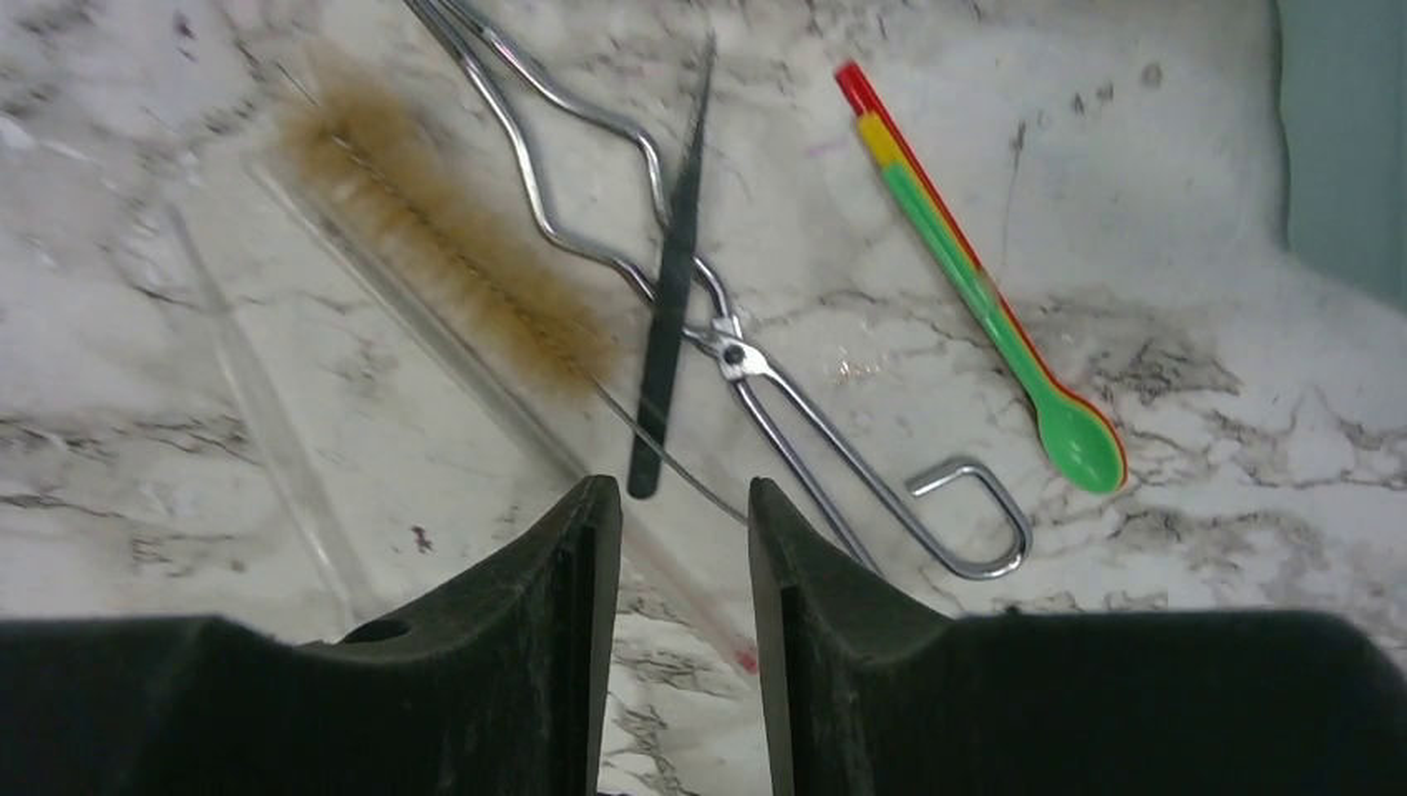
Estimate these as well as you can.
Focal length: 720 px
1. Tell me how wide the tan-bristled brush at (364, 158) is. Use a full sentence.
To fit around the tan-bristled brush at (364, 158), the fingers should spread 1.1 inches.
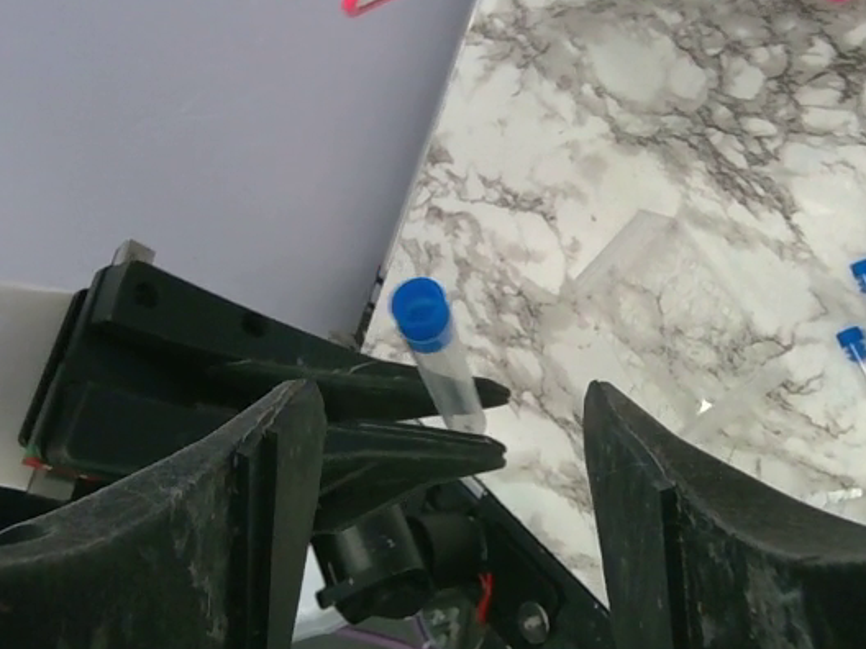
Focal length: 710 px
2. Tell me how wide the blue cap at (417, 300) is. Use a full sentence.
To fit around the blue cap at (417, 300), the fingers should spread 0.5 inches.
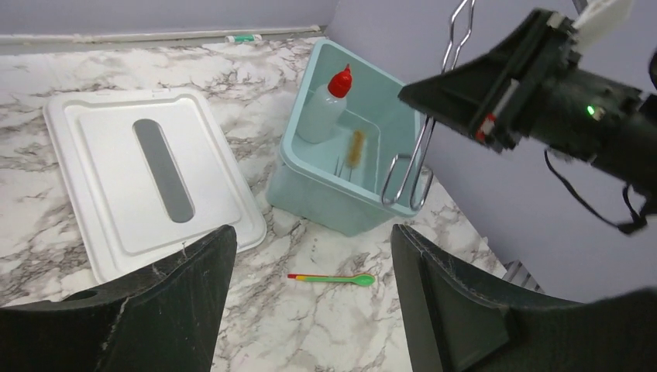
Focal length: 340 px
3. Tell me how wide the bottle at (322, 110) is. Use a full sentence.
To fit around the bottle at (322, 110), the fingers should spread 2.2 inches.
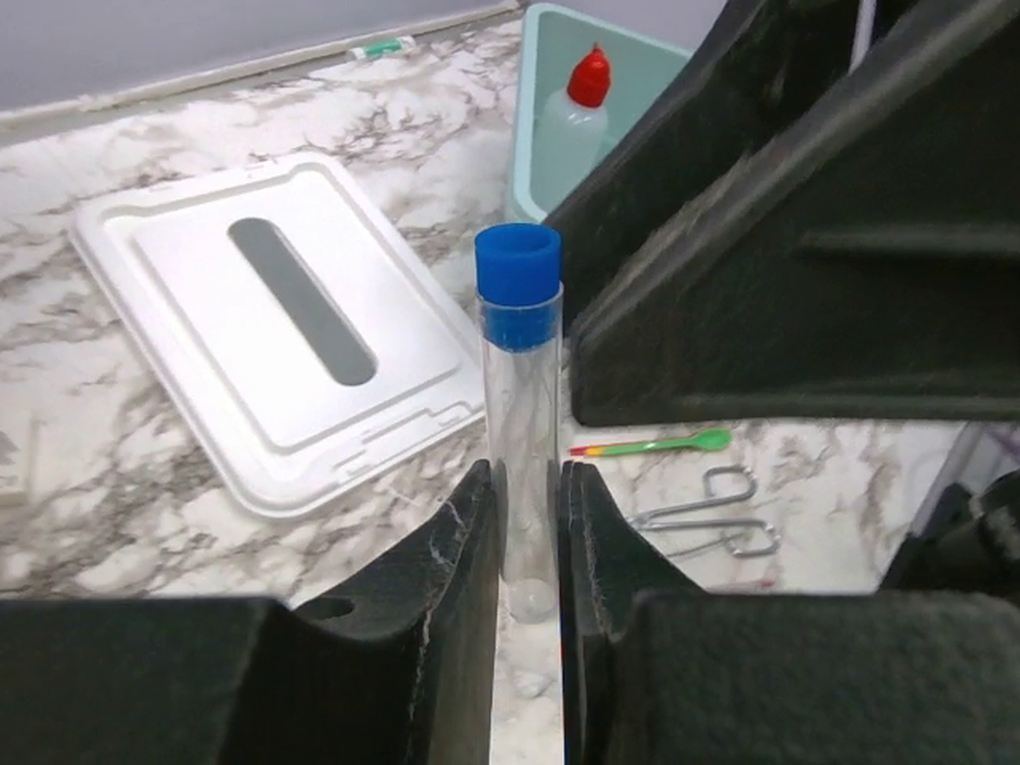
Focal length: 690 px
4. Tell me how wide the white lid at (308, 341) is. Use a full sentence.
To fit around the white lid at (308, 341), the fingers should spread 8.3 inches.
